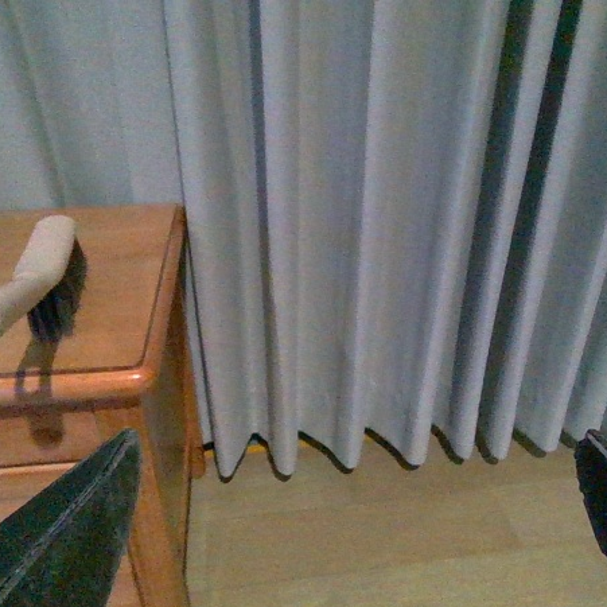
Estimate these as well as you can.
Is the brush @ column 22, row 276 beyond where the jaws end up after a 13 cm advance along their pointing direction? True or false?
true
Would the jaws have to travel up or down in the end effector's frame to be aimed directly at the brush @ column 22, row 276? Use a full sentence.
In the end effector's frame, pointing straight at the brush @ column 22, row 276 requires the gripper to move down.
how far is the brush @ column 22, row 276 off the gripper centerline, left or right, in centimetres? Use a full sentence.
The side-to-side move that centers the gripper on the brush @ column 22, row 276 is 21.4 cm to the left.
